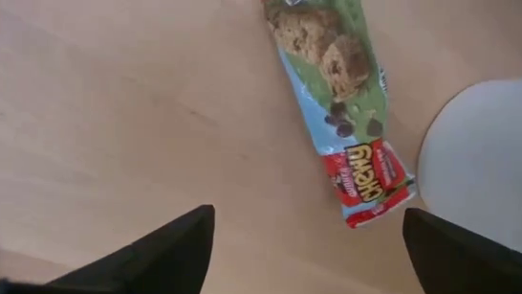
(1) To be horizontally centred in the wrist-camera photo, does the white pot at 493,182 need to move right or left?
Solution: Left
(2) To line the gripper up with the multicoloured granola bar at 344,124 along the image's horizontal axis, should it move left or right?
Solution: Right
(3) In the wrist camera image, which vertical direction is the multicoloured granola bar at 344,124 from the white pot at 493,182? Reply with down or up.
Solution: Up
